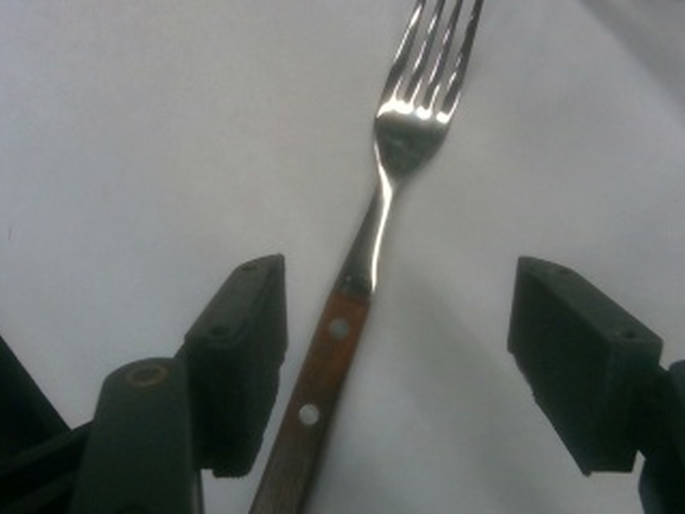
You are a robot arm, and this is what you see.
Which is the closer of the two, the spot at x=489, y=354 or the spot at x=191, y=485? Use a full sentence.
Looking at the spot at x=489, y=354 and the spot at x=191, y=485, the camera sits closer to the spot at x=191, y=485.
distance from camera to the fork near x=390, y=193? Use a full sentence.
The camera sees the fork near x=390, y=193 at a depth of 15.0 cm.
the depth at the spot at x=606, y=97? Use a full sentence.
The spot at x=606, y=97 appears at a camera distance of 14.8 cm.
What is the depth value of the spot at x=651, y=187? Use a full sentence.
The spot at x=651, y=187 has a depth from the camera of 14.5 cm.
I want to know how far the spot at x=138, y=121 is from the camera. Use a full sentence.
In camera coordinates, the spot at x=138, y=121 has a depth of 16.0 cm.
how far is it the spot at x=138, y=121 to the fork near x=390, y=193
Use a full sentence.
Measured in 3D, the distance from the spot at x=138, y=121 to the fork near x=390, y=193 is 9.0 cm.
